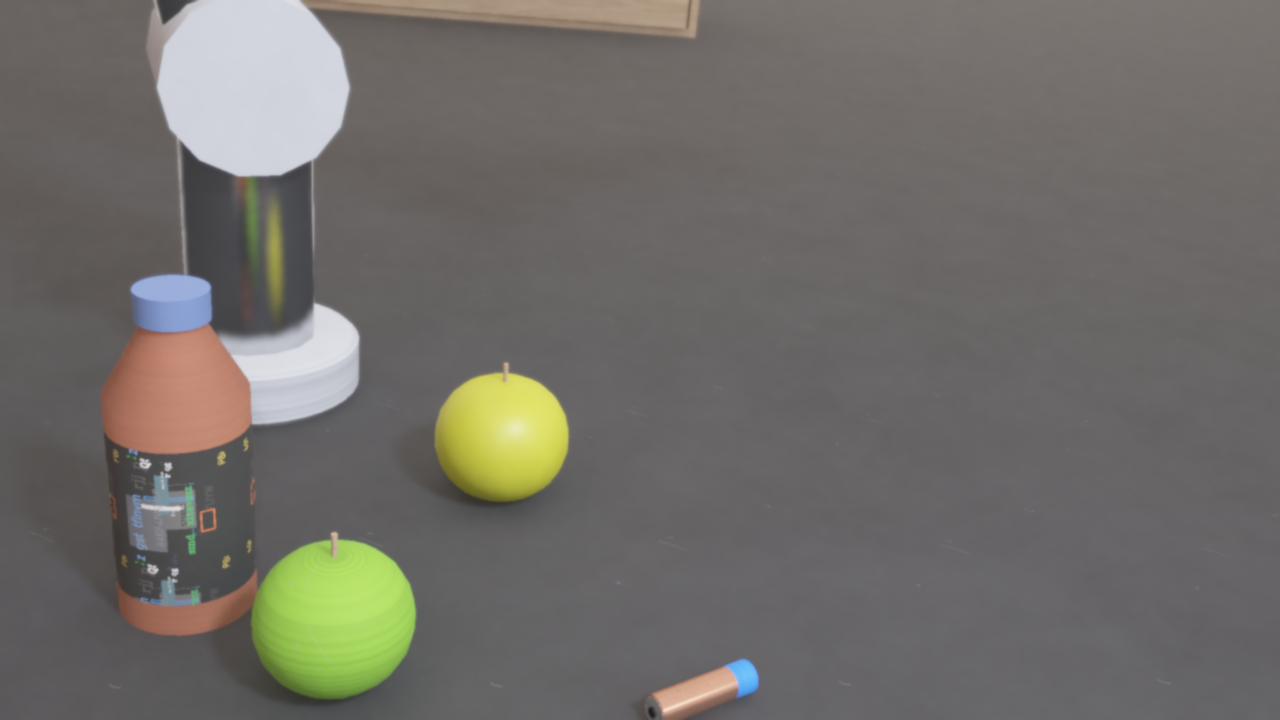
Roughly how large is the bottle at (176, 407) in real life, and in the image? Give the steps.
True size ~ 15.5 cm
Edges: (171, 275), (185, 634)
Size in pixels = sqrt((185 - 171)**2 + (634 - 275)**2) = 359 px
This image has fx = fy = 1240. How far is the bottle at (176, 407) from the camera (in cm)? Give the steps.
Depth = focal length * true size / size in pixels = 1240 * 15.5 / 359 = 53.5 cm
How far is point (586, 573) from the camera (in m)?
0.606
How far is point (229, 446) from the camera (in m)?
0.512
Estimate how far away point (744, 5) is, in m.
2.647
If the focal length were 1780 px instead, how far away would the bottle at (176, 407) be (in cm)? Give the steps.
Depth = focal length * true size / size in pixels = 1780 * 15.5 / 359 = 76.9 cm
